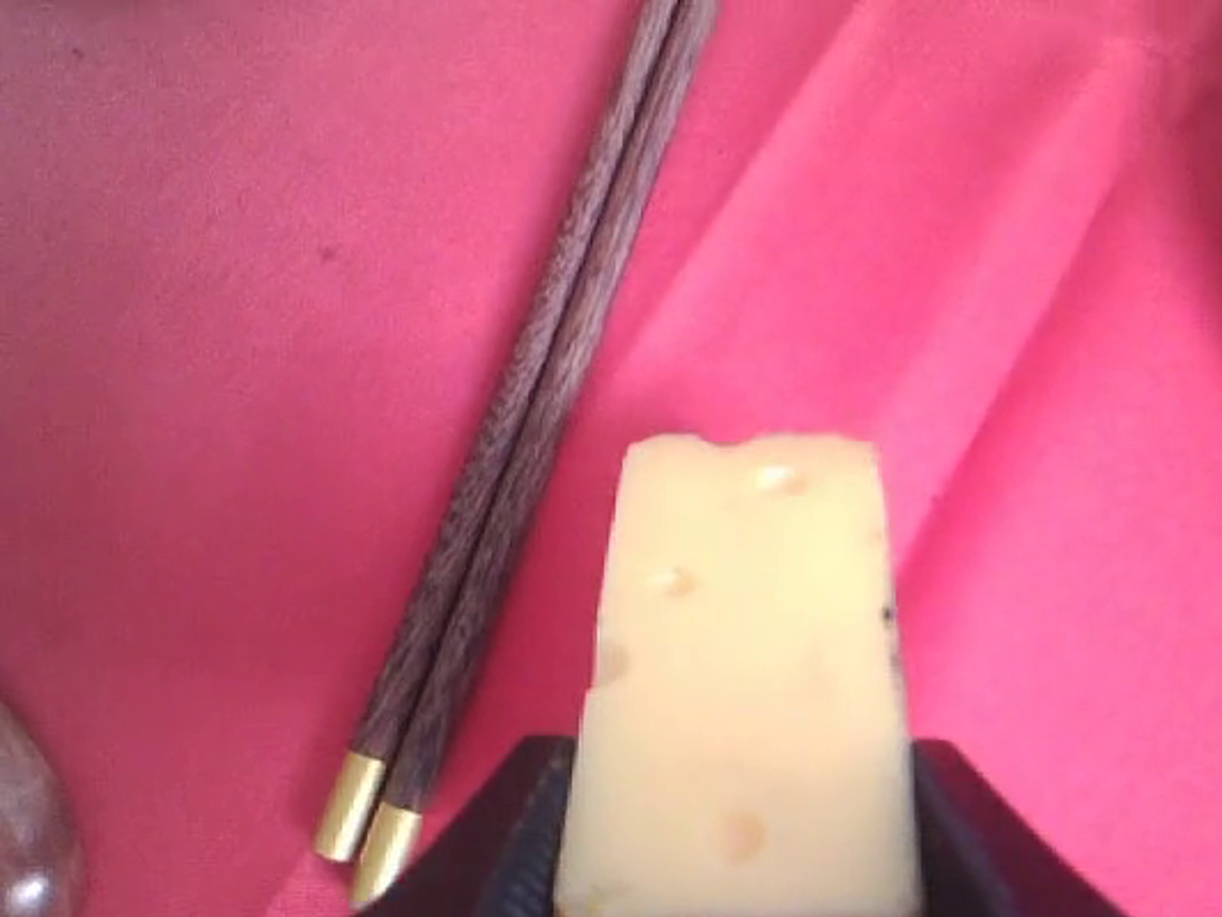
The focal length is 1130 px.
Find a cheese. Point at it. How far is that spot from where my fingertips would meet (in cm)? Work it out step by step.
Where the fingertips would meet: pixel (745, 825), depth ≈ 12.0 cm
Cheese: pixel (743, 849), depth ≈ 10.0 cm
Forward = object depth - fingertip depth = 10.0 - 12.0 = -2.0 cm
Right of the fingertips ≈ 0.0 cm
Down from the fingertips ≈ -0.4 cm
Distance = √(forward² + right² + down²) = √((-2.0)² + 0.0² + (-0.4)²) = 2.0 cm
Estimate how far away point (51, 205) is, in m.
0.19
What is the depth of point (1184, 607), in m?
0.16
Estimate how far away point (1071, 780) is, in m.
0.16
